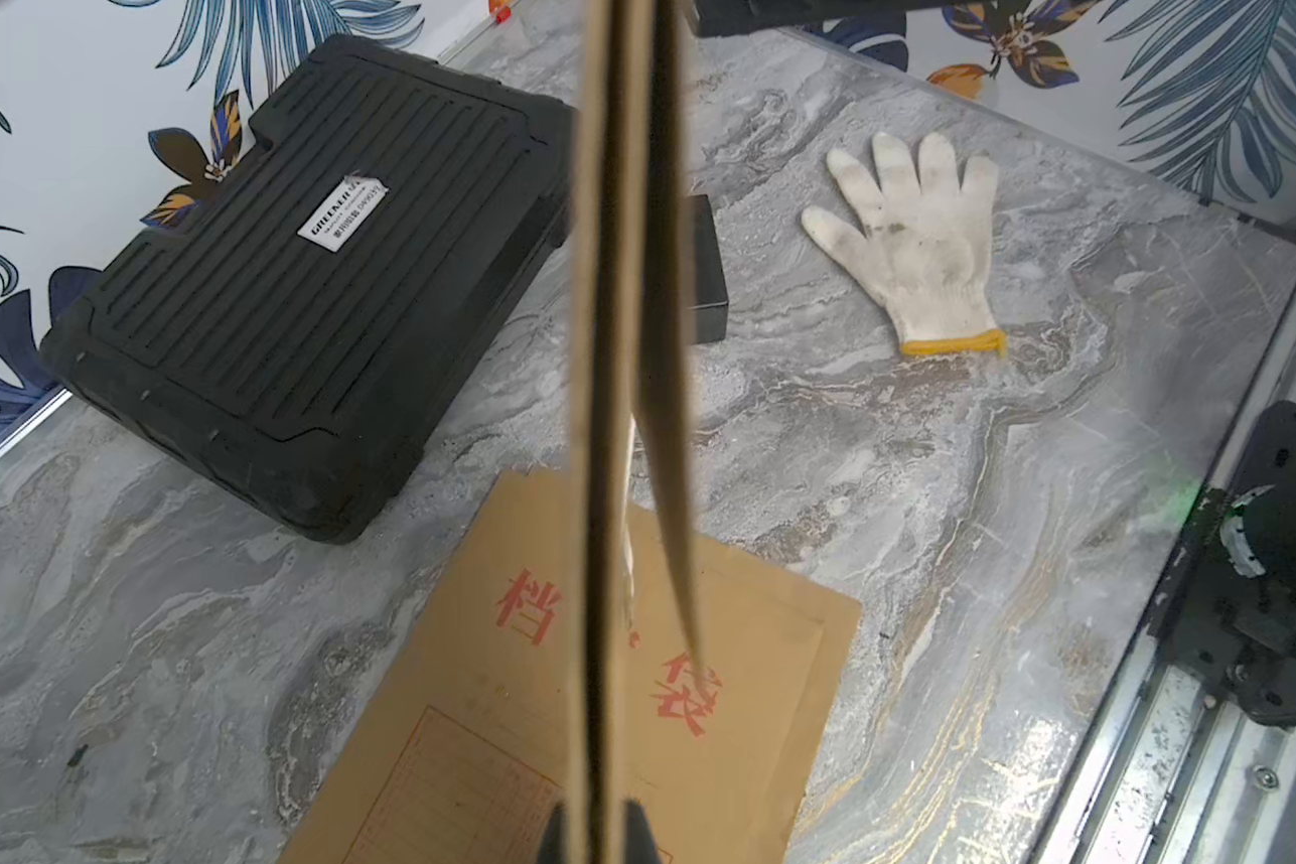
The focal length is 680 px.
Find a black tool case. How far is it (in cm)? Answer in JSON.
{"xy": [286, 358], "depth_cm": 44.8}
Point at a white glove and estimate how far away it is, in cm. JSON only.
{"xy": [916, 262], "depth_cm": 52.4}
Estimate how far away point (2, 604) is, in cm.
47.6
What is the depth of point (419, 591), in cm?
45.5
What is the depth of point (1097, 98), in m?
0.586
